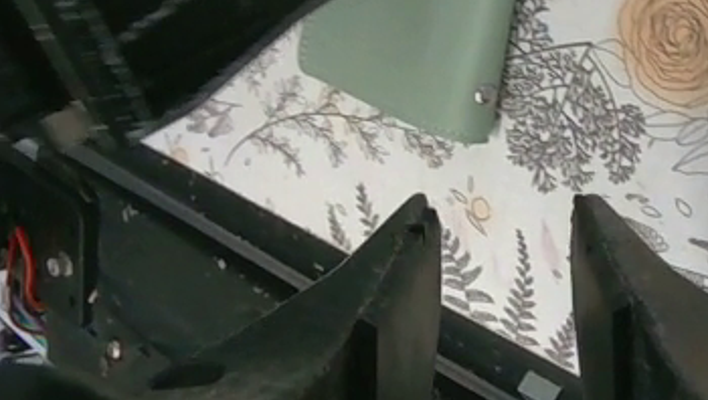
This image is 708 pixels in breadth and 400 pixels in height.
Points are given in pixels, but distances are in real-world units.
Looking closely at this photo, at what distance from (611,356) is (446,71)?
0.18 meters

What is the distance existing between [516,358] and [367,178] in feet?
0.27

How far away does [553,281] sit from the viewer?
26.2 cm

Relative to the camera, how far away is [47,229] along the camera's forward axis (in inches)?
19.82

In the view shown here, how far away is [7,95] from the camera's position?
18.9 centimetres

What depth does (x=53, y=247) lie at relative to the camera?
50.2 cm

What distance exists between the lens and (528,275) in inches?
10.55

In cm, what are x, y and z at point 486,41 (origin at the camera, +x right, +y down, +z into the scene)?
(3.9, -4.6, 25.1)

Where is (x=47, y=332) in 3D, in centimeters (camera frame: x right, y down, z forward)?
(-16.6, 7.2, 53.2)

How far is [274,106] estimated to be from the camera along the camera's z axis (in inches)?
13.75

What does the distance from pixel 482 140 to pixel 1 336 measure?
0.42m

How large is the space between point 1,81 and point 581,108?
145 millimetres

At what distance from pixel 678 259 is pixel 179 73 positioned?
0.446 feet

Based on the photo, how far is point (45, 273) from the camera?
512 mm

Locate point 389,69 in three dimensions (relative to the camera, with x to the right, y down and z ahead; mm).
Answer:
(12, -41, 278)

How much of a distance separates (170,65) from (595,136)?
11.4 centimetres

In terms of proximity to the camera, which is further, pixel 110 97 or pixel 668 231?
pixel 668 231

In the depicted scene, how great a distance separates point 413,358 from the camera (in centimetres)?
11.3

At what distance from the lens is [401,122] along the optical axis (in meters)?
0.28
